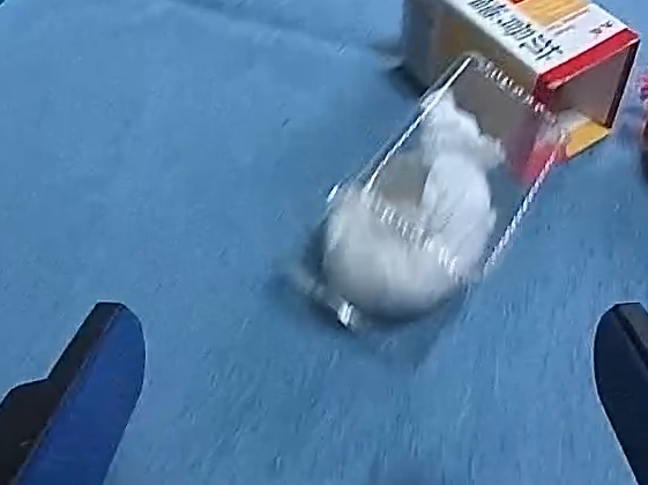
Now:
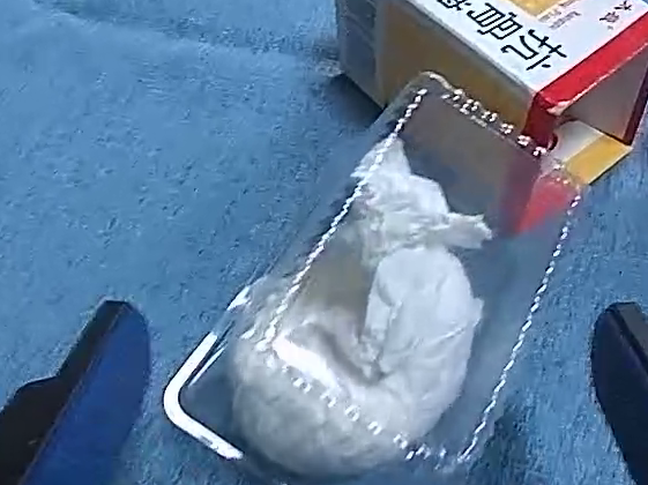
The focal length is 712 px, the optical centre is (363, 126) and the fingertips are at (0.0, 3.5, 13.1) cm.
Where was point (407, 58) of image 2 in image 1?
[454, 45]
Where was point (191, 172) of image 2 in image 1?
[282, 126]
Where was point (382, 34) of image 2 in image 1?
[437, 31]
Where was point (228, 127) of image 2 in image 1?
[310, 99]
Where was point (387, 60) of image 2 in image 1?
[439, 49]
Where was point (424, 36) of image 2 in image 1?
[467, 32]
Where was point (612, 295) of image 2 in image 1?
[588, 227]
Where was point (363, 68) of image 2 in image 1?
[419, 58]
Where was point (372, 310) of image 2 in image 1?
[427, 190]
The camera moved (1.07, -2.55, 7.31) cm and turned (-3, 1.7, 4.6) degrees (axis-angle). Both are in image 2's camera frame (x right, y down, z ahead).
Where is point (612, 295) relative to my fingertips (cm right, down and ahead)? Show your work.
In image 1: (588, 227)
Lens distortion: significant, but it mostly cancels in the depth
Without the rotation = (588, 227) rotated by (3, -1.7, -4.6) degrees = (570, 171)
Shift in y = 171 − 295 = -124 px
Pixels from centre = 171 − 126 = 45 px
Depth = (focal length × move down − pixels from centre × move ahead) / shift = (712 × (-2.55) − 45 × 7.31) / (-124) = (-1815.6 − 328.95) / (-124) = -2144.55 / (-124) = 17.3 cm
Right of the camera ≈ 6.5 cm
Down from the camera ≈ 4.4 cm
Offset = (right, down, depth) − fingertips = (6.5, 4.4, 17.3) − (0.0, 3.5, 13.1) = (6.5, 0.9, 4.2) cm
Between the fingers? no
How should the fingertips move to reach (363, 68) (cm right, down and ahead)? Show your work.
In image 1: (419, 58)
Lens distortion: small
Without the rotation = (419, 58) rotated by (3, -1.7, -4.6) degrees = (391, 17)
Shift in y = 17 − 68 = -51 px
Pixels from centre = 17 − 126 = -109 px
Depth = (focal length × move down − pixels from centre × move ahead) / shift = (712 × (-2.55) − (-109) × 7.31) / (-51) = (-1815.6 − (-796.79)) / (-51) = -1018.81 / (-51) = 20.0 cm
Right of the camera = (x − centre x) × depth / focal length = (363 − 363) × 20.0 / 712 = 0.0 cm
Down from the camera = (y − centre y) × depth / focal length = (68 − 126) × 20.0 / 712 = -1.6 cm
Offset = (right, down, depth) − fingertips = (0.0, -1.6, 20.0) − (0.0, 3.5, 13.1) = (0.0, -5.1, 6.9) cm
Between the fingers? no
